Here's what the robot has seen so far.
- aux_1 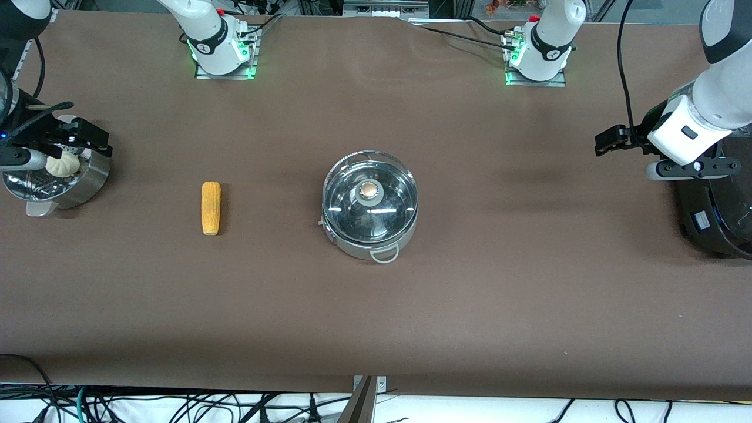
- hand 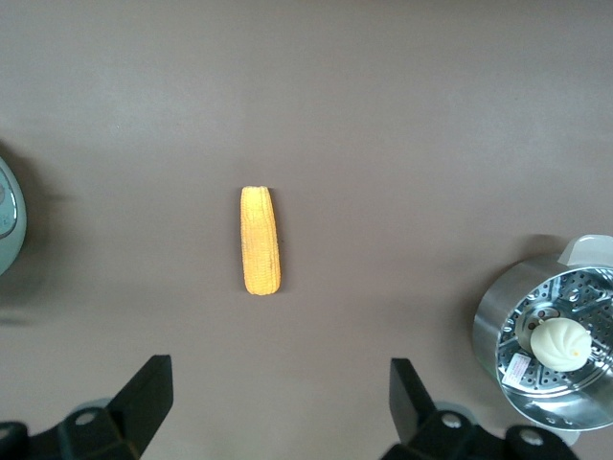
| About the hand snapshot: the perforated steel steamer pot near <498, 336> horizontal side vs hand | right |
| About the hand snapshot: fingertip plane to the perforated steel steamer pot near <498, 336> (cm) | 31.3 |
